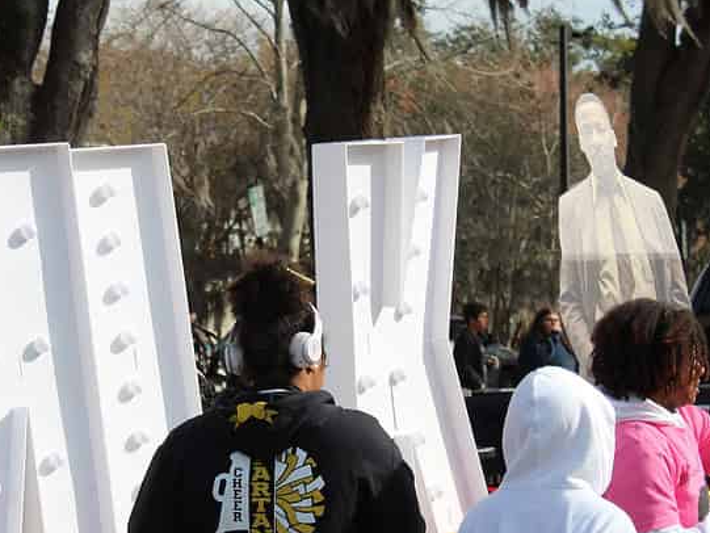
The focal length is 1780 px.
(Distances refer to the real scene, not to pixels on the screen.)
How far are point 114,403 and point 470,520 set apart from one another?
1.34 m

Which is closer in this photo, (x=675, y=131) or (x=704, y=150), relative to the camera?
(x=675, y=131)

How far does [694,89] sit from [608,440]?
13.8 metres

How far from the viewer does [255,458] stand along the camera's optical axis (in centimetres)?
364

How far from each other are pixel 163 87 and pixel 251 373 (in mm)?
36397

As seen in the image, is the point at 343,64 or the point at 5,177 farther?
the point at 343,64

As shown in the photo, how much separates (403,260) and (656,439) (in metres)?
1.11

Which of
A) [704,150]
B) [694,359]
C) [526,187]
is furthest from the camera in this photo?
[526,187]

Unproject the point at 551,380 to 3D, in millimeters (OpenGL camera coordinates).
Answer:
(405, -235, -3711)

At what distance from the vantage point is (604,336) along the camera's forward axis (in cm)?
456

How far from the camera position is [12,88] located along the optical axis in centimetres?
1253

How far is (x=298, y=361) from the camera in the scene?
12.3 feet

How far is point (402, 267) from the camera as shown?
519cm

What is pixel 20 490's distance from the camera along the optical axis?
4.45 m

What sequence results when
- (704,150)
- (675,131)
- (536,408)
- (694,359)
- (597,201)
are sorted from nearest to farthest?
(536,408) → (694,359) → (597,201) → (675,131) → (704,150)

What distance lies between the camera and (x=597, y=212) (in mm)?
6265

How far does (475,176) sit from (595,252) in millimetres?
39110

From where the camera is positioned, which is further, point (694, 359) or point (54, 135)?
point (54, 135)

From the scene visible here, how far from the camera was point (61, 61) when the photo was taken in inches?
493

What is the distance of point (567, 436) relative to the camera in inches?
144

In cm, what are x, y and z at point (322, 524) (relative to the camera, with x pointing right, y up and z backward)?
(-7, -52, -360)

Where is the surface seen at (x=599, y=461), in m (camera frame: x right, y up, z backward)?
(0.50, -0.40, -3.70)

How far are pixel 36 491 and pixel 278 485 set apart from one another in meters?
1.13
